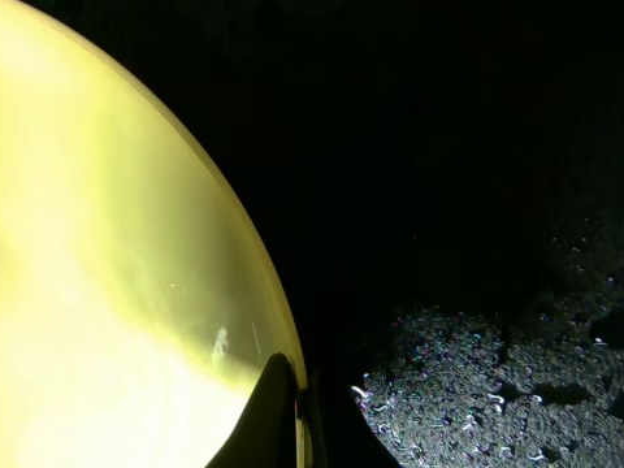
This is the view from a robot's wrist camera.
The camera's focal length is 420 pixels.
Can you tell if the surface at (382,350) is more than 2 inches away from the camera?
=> Yep.
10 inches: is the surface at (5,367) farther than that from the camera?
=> Nope.
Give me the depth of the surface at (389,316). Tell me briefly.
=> It's roughly 3.9 inches from the lens.
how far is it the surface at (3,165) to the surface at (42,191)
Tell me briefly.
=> Just about 0.5 inches.
